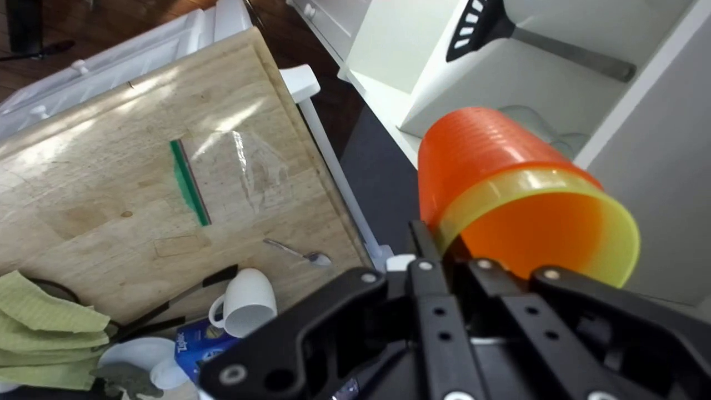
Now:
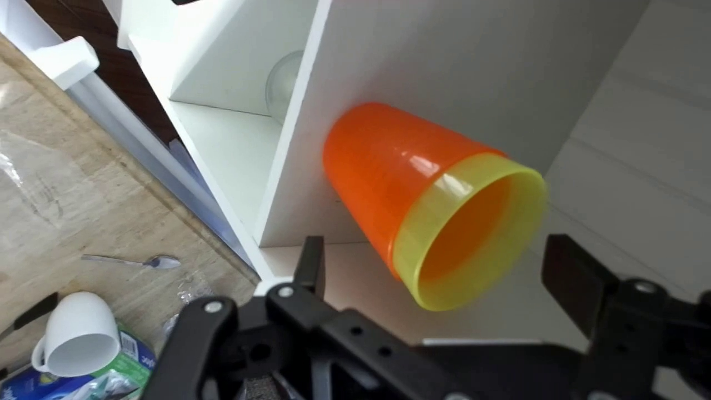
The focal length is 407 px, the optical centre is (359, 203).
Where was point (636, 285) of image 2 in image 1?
on the gripper
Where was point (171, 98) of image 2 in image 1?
[400, 128]
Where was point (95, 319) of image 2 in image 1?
[263, 294]
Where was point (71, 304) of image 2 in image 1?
[246, 276]
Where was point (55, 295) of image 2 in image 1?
[236, 267]
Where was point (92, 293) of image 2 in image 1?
[261, 271]
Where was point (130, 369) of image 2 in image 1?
hidden
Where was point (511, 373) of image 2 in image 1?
on the gripper
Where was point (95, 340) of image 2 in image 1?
[259, 311]
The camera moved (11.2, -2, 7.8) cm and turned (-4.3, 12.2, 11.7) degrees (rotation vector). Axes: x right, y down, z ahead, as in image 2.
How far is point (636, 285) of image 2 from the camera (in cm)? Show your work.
Match in image 1: it moves with the camera, so can't triangulate
Depth by eye ≈ 11.7 cm
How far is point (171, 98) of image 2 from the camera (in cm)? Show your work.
Match in image 1: (400, 128)
Lens distortion: small
Corrected for the turn = (400, 128) rotated by (4.3, -12.2, -11.7) degrees = (294, 98)
Shift in x = 294 − 171 = 123 px
Pixels from centre = 294 − 359 = -65 px
Depth = (focal length × move right − pixels from centre × move ahead) ÷ shift = (407 × 11.2 − (-65) × 7.8) ÷ 123 = (4558.4 − (-507)) ÷ 123 = 5065.4 ÷ 123 = 41.2 cm
